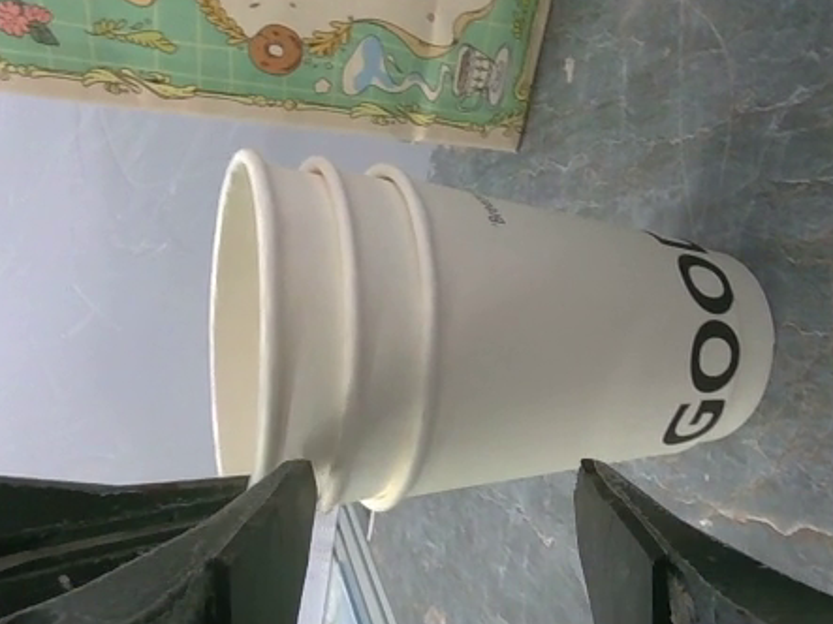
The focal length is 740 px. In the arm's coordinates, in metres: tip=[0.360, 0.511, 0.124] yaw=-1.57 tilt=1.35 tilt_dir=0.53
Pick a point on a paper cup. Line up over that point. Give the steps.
Paper cup: pixel (418, 337)
Where the gripper would land: (826, 470)
Gap right in the picture ≈ -0.001 m
Gap up in the picture ≈ 0.028 m
Picture right, in the arm's axes = (cos(yaw), sin(yaw)) = (cos(-1.57), sin(-1.57)) = (0.001, -1.000)
Picture up, in the arm's axes = (-sin(yaw), cos(yaw)) = (1.000, 0.001)
Move = gap right × picture right + gap up × picture up = -0.001 × (0.001, -1.000) + 0.028 × (1.000, 0.001) = (0.028, 0.001) m
New position = tip + move = (0.360, 0.511) + (0.028, 0.001) = (0.388, 0.512) m
Distance to move = √(0.028² + 0.001²) = 0.028 m
Lined up to begin with (within 0.02 m)? 0.028 ≥ 0.02, so no
